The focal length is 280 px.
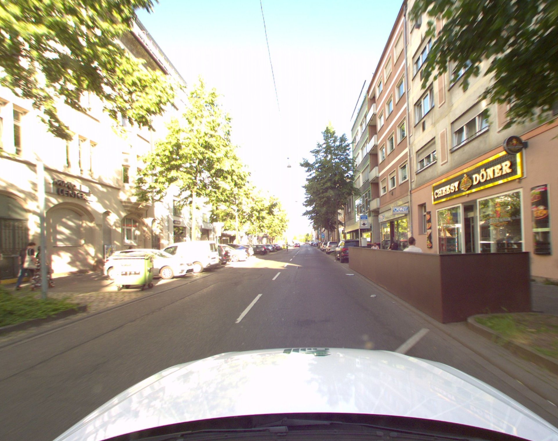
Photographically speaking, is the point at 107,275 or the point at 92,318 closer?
the point at 92,318

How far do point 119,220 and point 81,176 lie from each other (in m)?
3.62

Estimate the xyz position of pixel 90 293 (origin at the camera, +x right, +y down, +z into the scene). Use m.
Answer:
(-6.39, 2.51, 10.13)

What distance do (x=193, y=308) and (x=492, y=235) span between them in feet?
34.6

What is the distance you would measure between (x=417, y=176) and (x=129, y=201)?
18.9 metres

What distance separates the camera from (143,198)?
18.2 metres

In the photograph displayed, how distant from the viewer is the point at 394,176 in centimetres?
2123

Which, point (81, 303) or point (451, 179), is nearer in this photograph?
point (81, 303)

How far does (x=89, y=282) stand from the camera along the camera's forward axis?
43.5 ft

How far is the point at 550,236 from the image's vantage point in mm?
7133

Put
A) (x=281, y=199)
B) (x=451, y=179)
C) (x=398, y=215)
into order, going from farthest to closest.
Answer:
(x=281, y=199) > (x=398, y=215) > (x=451, y=179)

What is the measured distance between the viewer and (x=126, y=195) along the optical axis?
20296 millimetres

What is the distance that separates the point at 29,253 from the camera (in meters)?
11.8

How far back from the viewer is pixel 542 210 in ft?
24.3

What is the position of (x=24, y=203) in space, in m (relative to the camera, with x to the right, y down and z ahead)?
(-11.25, -0.70, 13.74)

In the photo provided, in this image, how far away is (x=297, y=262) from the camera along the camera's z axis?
20.1 meters

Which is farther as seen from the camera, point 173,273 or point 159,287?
point 173,273

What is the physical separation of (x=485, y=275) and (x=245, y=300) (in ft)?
17.7

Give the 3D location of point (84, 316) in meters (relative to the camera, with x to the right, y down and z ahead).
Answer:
(-4.48, 2.22, 6.84)

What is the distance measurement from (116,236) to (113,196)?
2.60 metres

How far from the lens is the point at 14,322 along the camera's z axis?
5924 millimetres

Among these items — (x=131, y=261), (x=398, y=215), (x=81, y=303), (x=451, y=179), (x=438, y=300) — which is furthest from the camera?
(x=398, y=215)

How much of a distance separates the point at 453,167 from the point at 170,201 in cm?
2320
